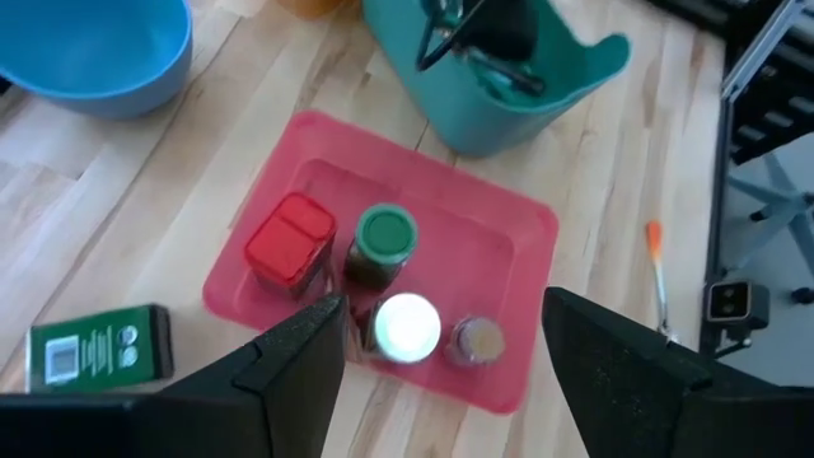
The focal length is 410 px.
Give the distance from the end effector fingertips to the red-lidded container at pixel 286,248. Answer: 21.1 centimeters
From the wrist camera view, is the green-lidded jar at pixel 386,237 on the gripper's left side? (yes/no) Answer: Yes
Do I correct left or right to get aligned with the small spice jar at pixel 476,347? Answer: Right
Find the offset of the green box at pixel 99,351 from the fingertip point, expressed in the gripper frame. Answer: Left: 23.6 centimeters; down: 12.6 centimeters; forward: 15.1 centimeters
